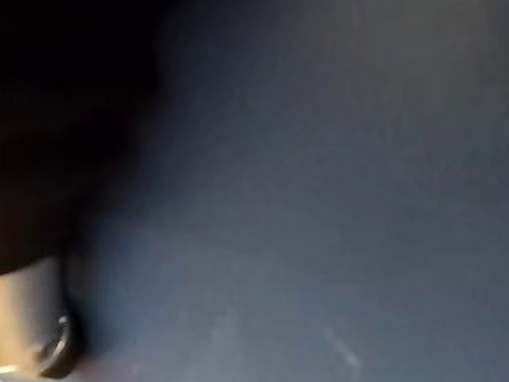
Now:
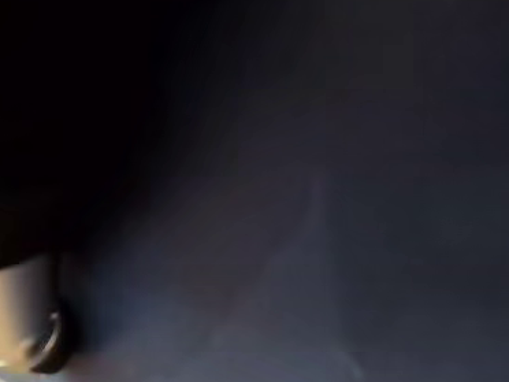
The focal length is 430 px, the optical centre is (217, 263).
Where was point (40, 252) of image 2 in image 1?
on the gripper
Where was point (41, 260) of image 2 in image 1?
on the gripper
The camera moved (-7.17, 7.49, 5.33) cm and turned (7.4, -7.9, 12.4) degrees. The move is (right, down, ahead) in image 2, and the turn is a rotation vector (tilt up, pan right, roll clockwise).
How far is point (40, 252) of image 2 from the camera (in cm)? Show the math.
Same point in image 1: it moves with the camera, so can't triangulate
Depth: about 9.6 cm
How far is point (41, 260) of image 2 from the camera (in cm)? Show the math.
Same point in image 1: it moves with the camera, so can't triangulate
Depth: about 10.1 cm
